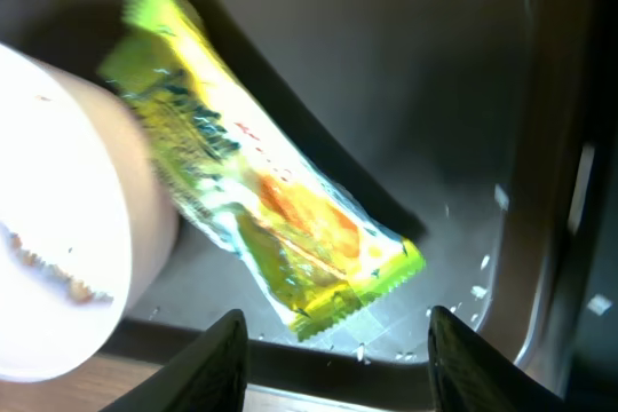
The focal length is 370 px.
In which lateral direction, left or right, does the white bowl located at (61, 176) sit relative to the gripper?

left

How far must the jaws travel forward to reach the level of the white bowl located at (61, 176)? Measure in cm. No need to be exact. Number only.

8

